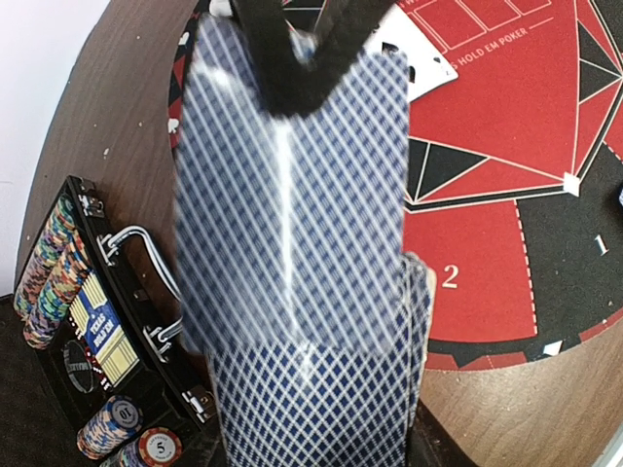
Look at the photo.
Work out how far point (125, 379) is from the camera's viewpoint. Answer in inches. A rough figure will do.
9 inches.
how far point (240, 440) from point (125, 379)
Answer in inches. A rough figure will do.
10 inches.
Which is the closer of the two, point (336, 135) or point (137, 228)?
Point (336, 135).
